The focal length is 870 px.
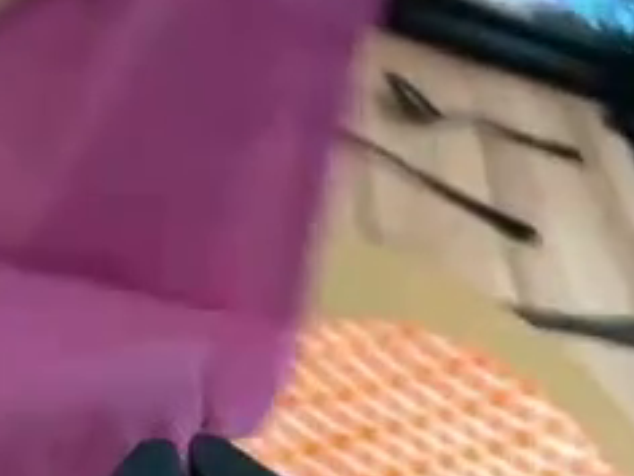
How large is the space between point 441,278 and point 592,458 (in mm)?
128

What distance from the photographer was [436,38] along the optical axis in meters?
0.745

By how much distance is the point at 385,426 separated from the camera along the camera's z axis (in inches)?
16.70

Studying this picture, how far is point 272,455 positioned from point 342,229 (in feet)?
0.591

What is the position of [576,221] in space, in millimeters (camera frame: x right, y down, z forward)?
(167, -8, 641)

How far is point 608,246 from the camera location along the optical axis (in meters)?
0.635

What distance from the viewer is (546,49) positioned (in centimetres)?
77.6

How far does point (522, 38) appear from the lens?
2.530ft

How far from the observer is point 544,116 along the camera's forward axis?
0.732 meters

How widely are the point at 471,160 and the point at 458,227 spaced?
8.2 centimetres

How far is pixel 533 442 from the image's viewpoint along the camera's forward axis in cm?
45.4

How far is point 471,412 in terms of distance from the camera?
17.86 inches

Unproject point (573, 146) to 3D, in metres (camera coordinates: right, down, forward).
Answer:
(0.182, -0.065, 0.714)

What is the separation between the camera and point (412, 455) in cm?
41.9

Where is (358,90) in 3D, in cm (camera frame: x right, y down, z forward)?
(2.5, -10.3, 65.1)

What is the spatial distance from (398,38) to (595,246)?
0.735 feet

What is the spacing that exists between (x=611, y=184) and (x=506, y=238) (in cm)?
14.0
